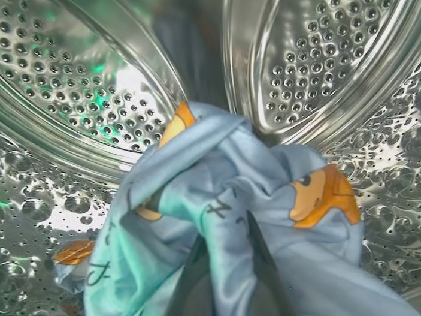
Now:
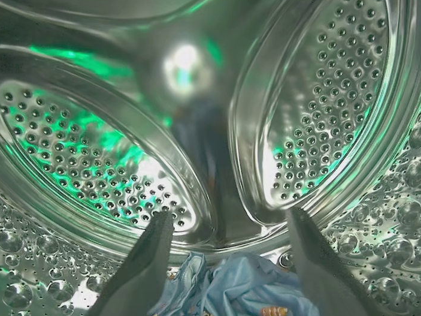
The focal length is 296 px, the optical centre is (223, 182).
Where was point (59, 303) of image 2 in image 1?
[35, 222]
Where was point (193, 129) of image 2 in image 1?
[179, 31]
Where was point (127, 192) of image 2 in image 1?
[105, 106]
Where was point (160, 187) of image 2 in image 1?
[142, 102]
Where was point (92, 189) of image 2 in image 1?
[65, 102]
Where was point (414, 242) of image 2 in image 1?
[417, 170]
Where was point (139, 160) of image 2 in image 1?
[118, 68]
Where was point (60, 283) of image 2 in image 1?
[36, 202]
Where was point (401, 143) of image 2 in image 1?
[417, 60]
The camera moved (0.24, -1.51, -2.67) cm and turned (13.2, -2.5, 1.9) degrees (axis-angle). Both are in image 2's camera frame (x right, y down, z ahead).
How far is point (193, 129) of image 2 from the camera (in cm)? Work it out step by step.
Match in image 1: (179, 31)
Lens distortion: small
Without the rotation = (179, 31) rotated by (-13.2, 2.5, -1.9) degrees = (192, 111)
Disparity in y = 111 - 129 = -18 px
Pixels from centre = 111 - 182 = -71 px
Depth = (focal length · move down - pixels from centre · move ahead) / disparity = (296 · (-1.51) - (-71) · (-2.67)) / (-18) = (-446.96 - 189.57) / (-18) = -636.53 / (-18) = 35.4 cm
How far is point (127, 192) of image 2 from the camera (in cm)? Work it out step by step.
Match in image 1: (105, 106)
Lens distortion: small
Without the rotation = (105, 106) rotated by (-13.2, 2.5, -1.9) degrees = (122, 180)
Disparity in y = 180 - 192 = -12 px
Pixels from centre = 180 - 182 = -2 px
Depth = (focal length · move down - pixels from centre · move ahead) / disparity = (296 · (-1.51) - (-2) · (-2.67)) / (-12) = (-446.96 - 5.34) / (-12) = -452.3 / (-12) = 37.7 cm
